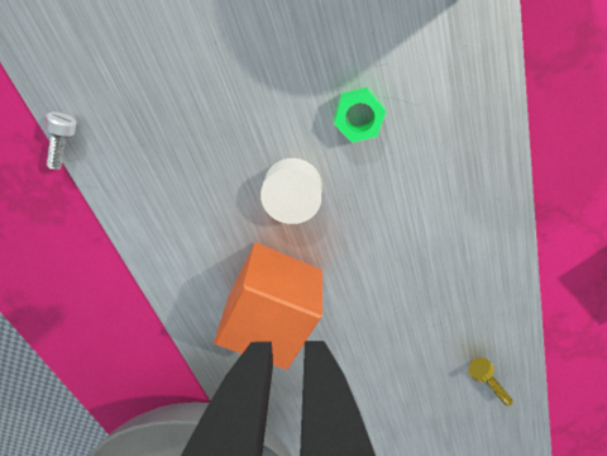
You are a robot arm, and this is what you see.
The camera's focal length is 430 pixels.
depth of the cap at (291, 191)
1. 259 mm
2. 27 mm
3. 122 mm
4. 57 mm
1.
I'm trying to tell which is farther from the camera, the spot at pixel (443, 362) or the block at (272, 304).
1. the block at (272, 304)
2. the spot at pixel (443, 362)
2.
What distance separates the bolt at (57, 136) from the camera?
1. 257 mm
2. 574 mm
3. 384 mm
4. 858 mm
1.
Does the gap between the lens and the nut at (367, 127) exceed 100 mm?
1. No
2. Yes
2.
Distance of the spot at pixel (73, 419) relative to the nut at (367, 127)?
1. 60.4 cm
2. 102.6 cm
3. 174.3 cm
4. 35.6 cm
3.
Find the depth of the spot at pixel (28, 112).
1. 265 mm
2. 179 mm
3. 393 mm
1.
